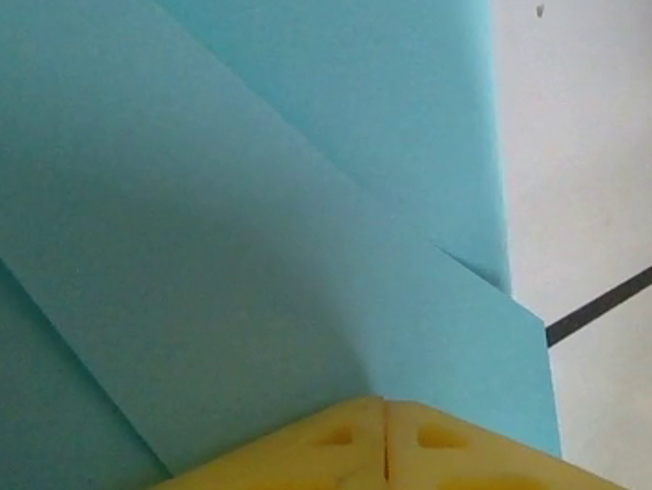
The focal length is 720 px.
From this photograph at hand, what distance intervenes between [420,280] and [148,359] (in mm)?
38

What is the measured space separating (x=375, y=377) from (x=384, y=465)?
0.019 metres

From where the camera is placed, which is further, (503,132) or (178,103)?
(503,132)

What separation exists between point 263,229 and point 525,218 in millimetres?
57

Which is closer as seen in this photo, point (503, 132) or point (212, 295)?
point (212, 295)

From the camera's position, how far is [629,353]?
14.9 centimetres

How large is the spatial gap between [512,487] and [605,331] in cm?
7.9

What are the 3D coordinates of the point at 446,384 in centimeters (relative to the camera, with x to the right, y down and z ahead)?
(1.7, 1.9, 10.3)

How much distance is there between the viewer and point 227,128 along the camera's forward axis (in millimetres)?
76

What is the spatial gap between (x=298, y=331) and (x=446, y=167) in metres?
0.034

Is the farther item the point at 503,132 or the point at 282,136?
the point at 503,132

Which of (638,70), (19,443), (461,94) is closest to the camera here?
(19,443)

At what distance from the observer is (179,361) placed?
77mm

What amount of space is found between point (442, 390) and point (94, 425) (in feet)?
0.158

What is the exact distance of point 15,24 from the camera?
0.206 feet

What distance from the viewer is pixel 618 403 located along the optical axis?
0.148 m

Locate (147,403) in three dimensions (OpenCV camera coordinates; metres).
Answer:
(-0.018, 0.016, 0.076)

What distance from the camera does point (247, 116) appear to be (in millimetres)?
77

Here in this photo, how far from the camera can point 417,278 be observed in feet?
0.314

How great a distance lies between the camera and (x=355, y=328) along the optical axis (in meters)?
0.090

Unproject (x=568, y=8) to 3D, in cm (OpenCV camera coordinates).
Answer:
(4.3, -4.2, 12.4)

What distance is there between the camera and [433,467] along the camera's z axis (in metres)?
0.075

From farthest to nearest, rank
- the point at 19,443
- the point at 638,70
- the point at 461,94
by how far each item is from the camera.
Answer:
the point at 638,70 > the point at 461,94 > the point at 19,443
